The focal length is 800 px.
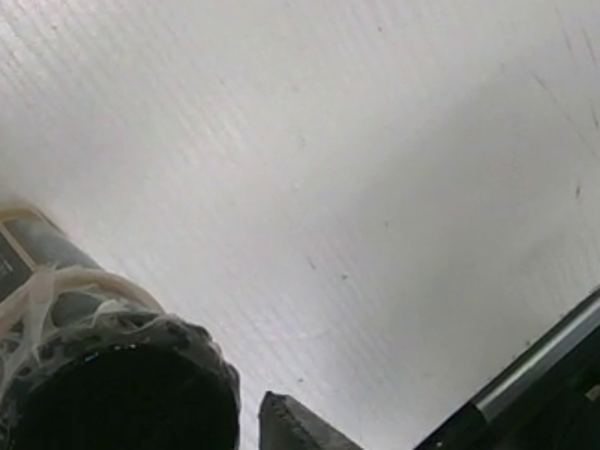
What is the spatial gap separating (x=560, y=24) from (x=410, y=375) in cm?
12.0

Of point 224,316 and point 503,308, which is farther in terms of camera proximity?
point 503,308

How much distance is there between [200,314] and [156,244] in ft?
0.089

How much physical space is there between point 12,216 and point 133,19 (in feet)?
0.197

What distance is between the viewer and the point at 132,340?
0.381 ft

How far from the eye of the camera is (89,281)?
5.32 inches

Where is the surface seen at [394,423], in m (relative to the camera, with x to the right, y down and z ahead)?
(0.032, 0.070, 0.290)

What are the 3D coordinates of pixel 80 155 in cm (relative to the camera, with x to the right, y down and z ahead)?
(-5.9, -1.9, 21.1)

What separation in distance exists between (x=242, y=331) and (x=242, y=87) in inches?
2.88

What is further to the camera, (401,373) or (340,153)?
(401,373)

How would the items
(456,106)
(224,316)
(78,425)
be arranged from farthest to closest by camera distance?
(456,106)
(224,316)
(78,425)

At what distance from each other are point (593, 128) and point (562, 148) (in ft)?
0.043

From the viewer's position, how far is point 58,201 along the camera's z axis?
0.211 metres

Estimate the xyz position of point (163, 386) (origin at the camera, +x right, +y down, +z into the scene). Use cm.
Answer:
(-2.1, 2.4, 11.9)

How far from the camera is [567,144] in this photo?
294 millimetres

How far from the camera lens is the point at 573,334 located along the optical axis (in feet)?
1.049

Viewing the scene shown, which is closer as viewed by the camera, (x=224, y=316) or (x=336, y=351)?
(x=224, y=316)

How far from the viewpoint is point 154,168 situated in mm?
222

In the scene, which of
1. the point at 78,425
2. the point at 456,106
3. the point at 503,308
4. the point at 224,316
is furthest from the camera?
the point at 503,308

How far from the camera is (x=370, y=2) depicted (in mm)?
244

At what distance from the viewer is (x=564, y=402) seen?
31.6 cm

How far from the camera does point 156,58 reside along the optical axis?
0.216m

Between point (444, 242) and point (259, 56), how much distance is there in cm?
9.2
